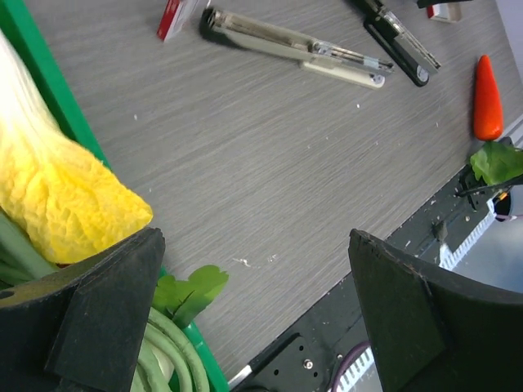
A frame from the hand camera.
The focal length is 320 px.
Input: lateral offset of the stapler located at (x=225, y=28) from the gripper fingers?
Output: 3.3 centimeters to the left.
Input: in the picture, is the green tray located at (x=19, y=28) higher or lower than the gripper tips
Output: Higher.
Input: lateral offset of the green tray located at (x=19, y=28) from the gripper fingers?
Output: 16.4 centimeters to the left.
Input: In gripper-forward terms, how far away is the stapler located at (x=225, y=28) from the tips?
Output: 27.6 centimeters.
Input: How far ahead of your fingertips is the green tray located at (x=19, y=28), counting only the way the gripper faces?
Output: 15.2 centimeters.
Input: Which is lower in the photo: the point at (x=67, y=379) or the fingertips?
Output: The point at (x=67, y=379).
